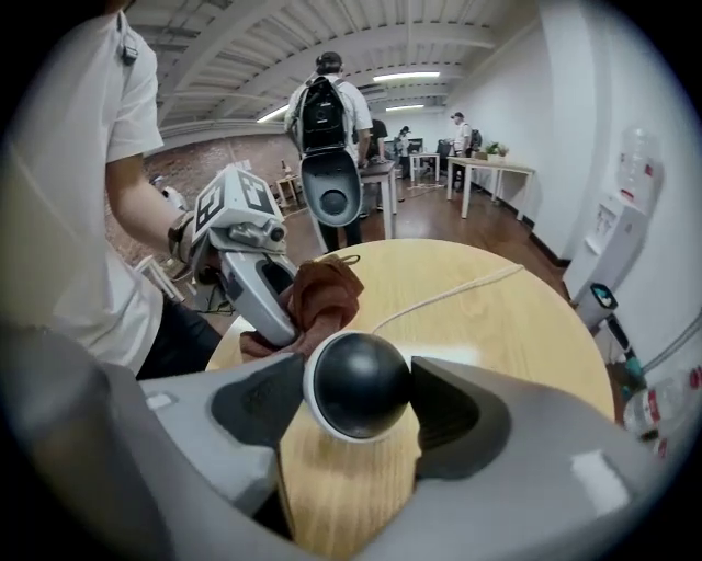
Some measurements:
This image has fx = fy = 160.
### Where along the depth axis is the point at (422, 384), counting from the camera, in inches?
3.6 inches from the camera.

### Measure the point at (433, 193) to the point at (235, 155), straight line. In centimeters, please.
Around 463.7 centimeters.

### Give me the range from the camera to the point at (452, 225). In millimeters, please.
1840 millimeters or so.

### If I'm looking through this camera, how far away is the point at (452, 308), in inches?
Somewhere near 8.9 inches.

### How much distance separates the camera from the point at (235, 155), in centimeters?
About 300.8 centimeters.

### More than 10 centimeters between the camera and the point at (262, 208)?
yes

